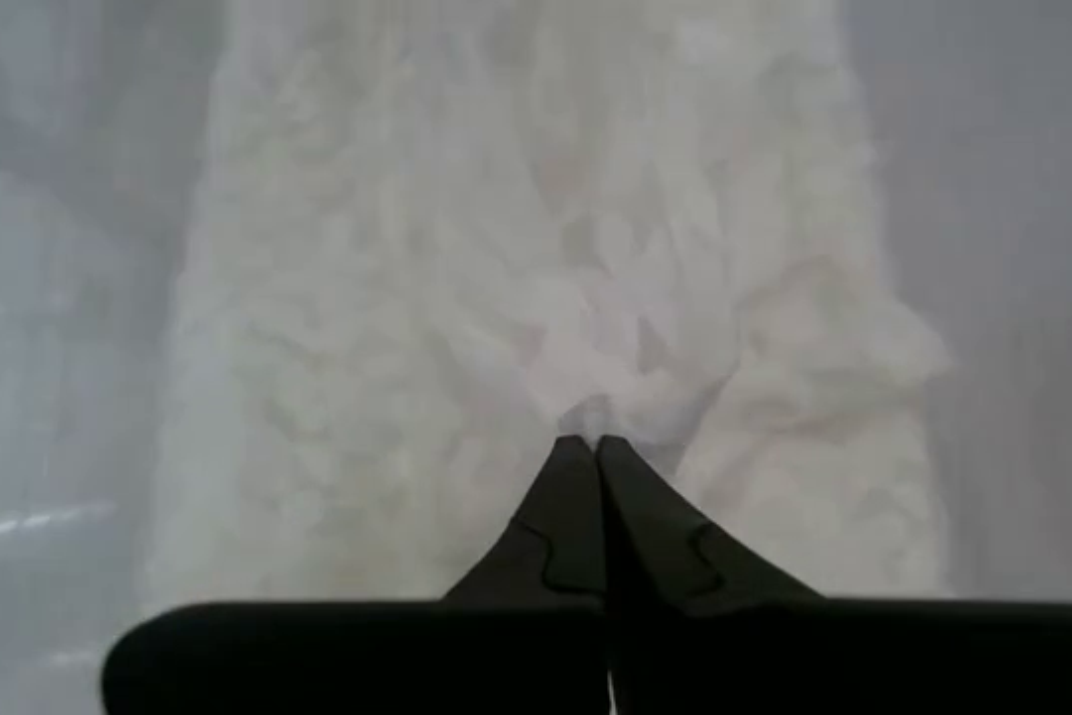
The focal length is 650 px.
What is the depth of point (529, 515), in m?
0.076
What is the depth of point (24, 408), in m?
0.216
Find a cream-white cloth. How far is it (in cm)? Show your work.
Position in the image: (533, 237)
Endpoints: (176, 304), (891, 297)
Size in the image = sqrt((891 - 176)^2 + (304 - 297)^2) = 715 px
Physical size: about 23.2 cm
Distance = focal length * physical size / size in the image = 650 * 23.2 / 715 = 21.1 cm
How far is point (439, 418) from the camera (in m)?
0.193
